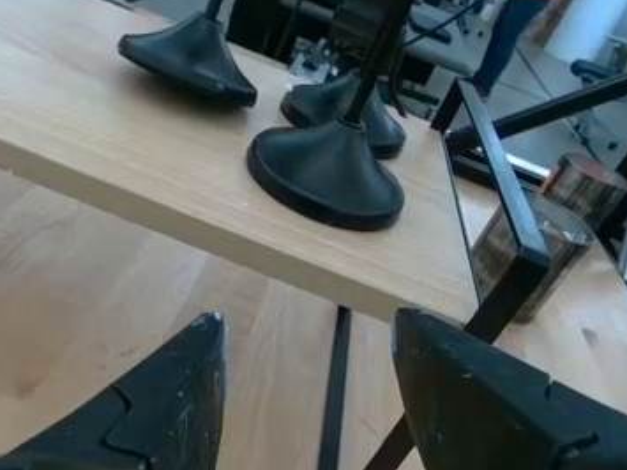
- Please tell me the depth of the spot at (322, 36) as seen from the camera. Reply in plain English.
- The camera is 107 cm from the spot at (322, 36).
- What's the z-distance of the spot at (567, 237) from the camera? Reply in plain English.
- 48 cm from the camera.
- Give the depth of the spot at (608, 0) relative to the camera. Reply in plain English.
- Approximately 483 cm.
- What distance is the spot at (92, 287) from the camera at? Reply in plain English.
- The camera is 35 cm from the spot at (92, 287).
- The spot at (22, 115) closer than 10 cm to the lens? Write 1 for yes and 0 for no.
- 0
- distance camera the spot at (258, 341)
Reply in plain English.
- The camera is 36 cm from the spot at (258, 341).
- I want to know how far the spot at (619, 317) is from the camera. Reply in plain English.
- Roughly 59 cm from the viewpoint.
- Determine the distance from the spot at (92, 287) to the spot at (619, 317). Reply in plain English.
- The distance is about 50 cm.
